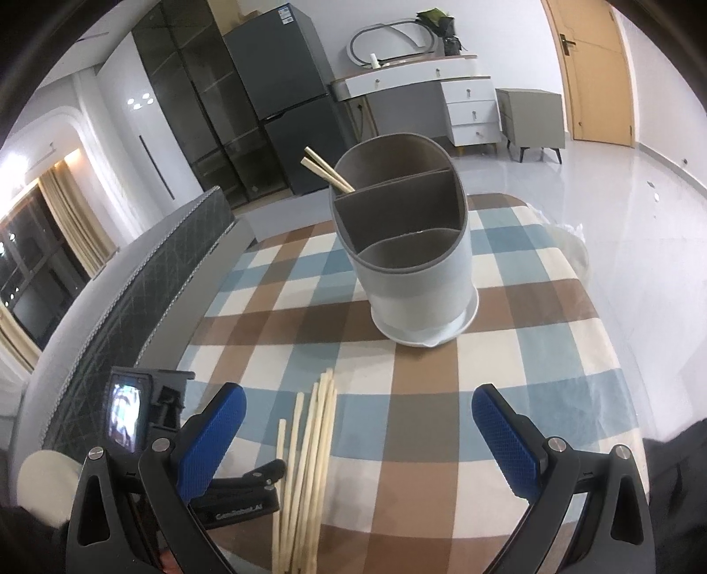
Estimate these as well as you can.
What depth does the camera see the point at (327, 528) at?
6.4 in
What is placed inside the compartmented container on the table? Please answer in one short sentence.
A few light-coloured chopsticks are in the container.
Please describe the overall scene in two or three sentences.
A gripper with blue pads is positioned above a table in a bright room with a glossy, pale floor. The table is covered with a checked cloth and holds a container and several thin sticks. Furniture, a door and a curtained window are visible in the background.
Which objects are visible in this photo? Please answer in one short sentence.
The photo shows chopsticks, a utensil holder, a checked tablecloth, a gripper, a vanity table with drawers, a small cabinet, a refrigerator, curtains and a door.
